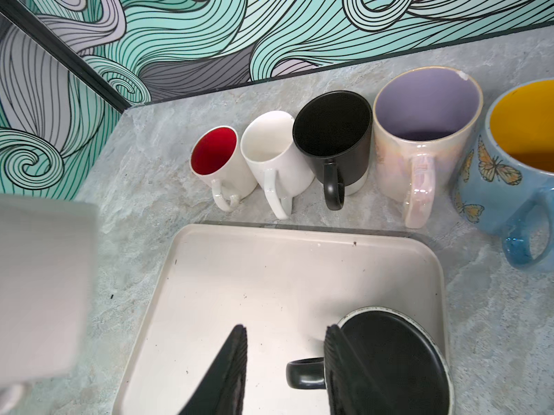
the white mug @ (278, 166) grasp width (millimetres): 67
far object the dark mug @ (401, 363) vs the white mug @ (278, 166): white mug
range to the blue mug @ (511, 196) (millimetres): 184
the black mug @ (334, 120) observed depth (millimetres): 297
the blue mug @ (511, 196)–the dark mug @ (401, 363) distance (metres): 0.15
